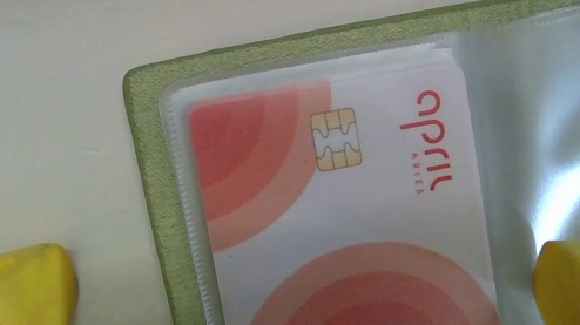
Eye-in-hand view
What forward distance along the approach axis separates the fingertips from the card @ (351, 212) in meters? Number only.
0.006

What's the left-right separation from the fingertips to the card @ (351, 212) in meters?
right by 0.010

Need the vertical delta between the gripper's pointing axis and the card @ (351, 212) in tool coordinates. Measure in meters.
up by 0.009

